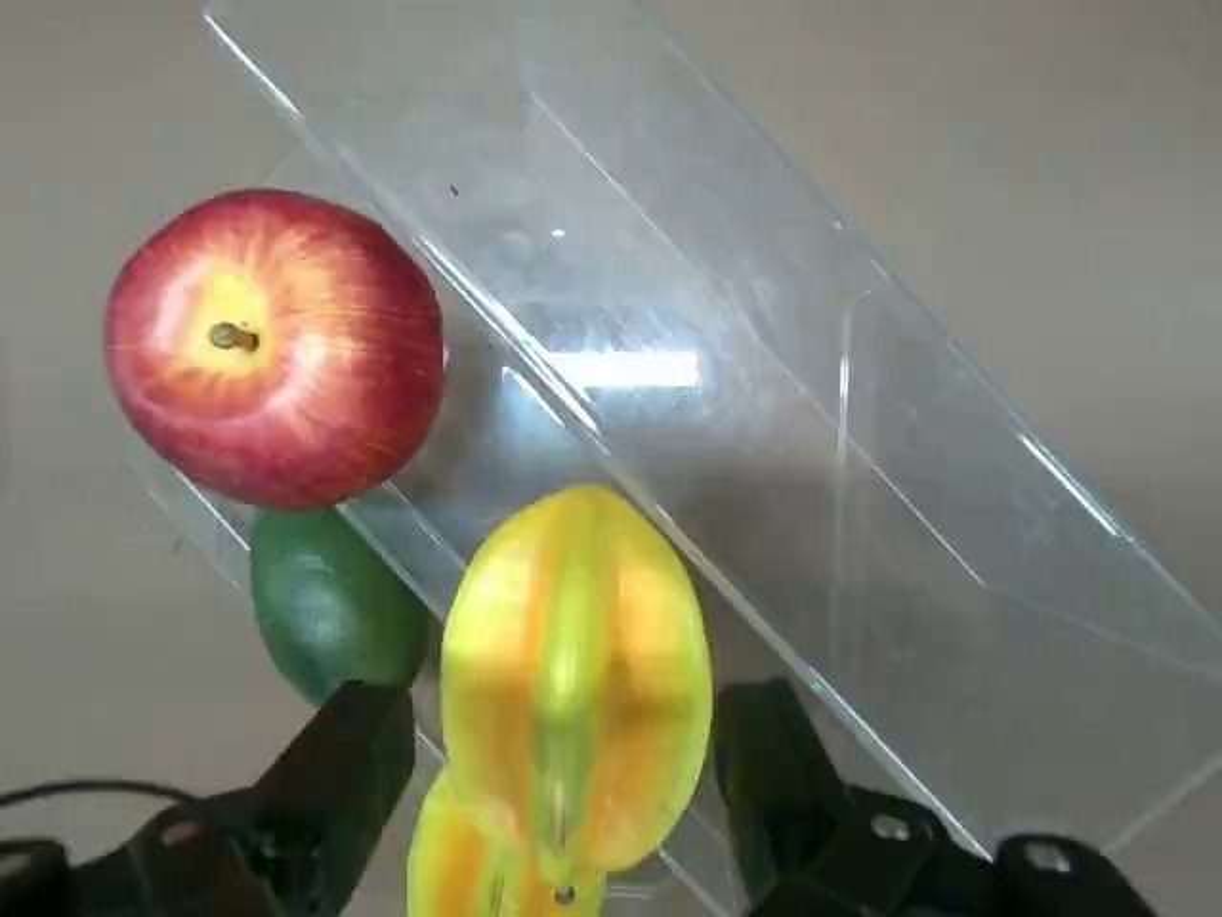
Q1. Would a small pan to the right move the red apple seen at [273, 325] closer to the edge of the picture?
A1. yes

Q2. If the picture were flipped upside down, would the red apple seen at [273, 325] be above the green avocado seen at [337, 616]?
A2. no

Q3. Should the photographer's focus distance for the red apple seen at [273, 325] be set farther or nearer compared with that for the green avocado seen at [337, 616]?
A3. nearer

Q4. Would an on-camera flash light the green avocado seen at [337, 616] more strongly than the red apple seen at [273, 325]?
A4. no

